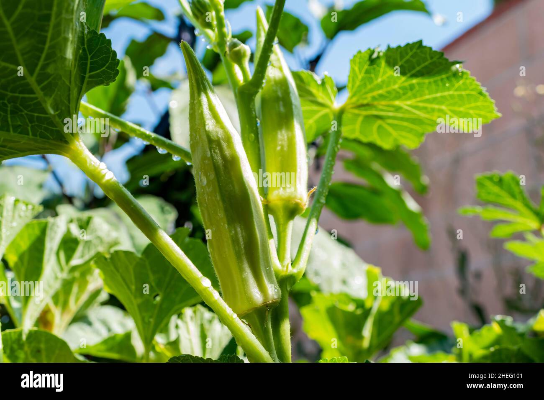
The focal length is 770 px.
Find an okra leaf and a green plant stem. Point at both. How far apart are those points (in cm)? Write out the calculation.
Okra leaf: at (410, 96), depth: about 46.8 cm
Green plant stem: at (168, 249), depth: about 32.8 cm
Offset in the image plane: about 15.3 cm
Depth offset = 46.8 - 32.8 = 14.0 cm
Distance = sqrt(offset in the image plane^2 + depth offset^2) = sqrt(15.3^2 + 14.0^2) = 20.7 cm
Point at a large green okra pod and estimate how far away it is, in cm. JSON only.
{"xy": [229, 198], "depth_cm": 32.9}
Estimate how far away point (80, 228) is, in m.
0.49
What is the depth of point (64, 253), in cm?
47.3
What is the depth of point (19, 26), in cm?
31.6
